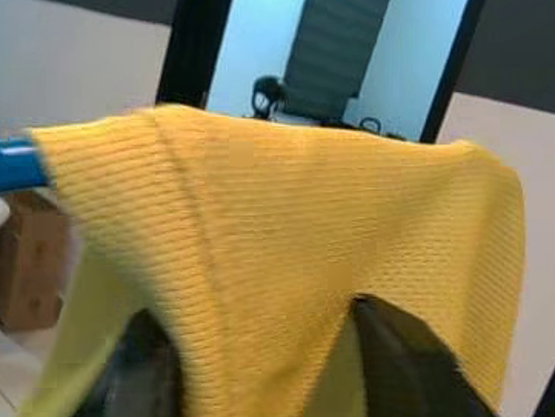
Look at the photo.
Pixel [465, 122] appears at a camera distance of 38 in.
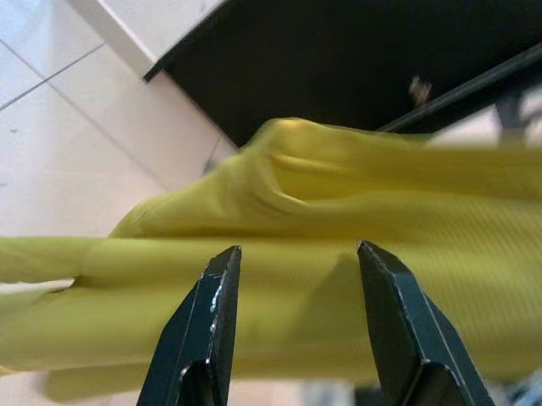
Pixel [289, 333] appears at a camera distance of 4 in.
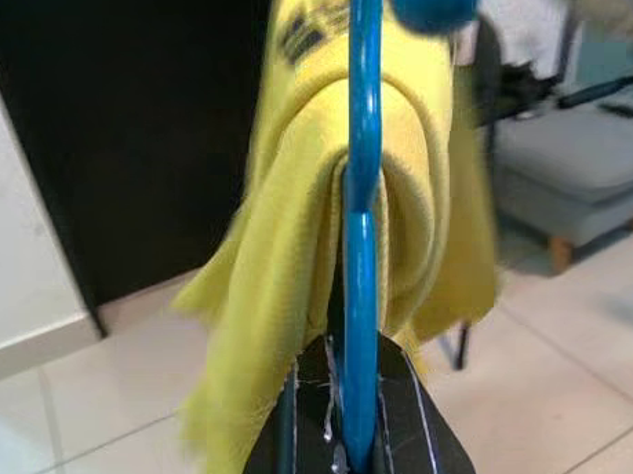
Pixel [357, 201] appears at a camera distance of 3 in.
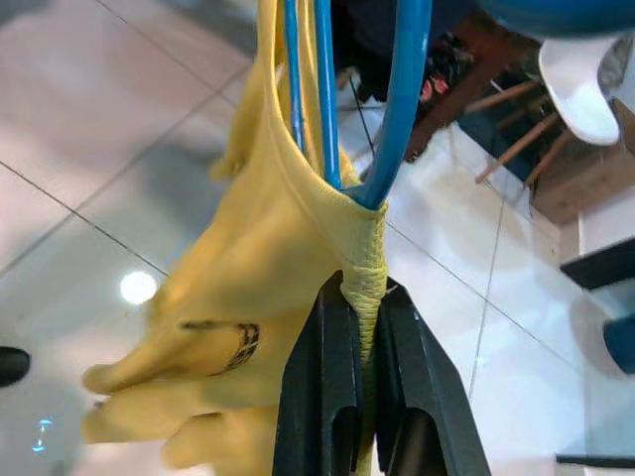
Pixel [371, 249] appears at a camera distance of 3 in.
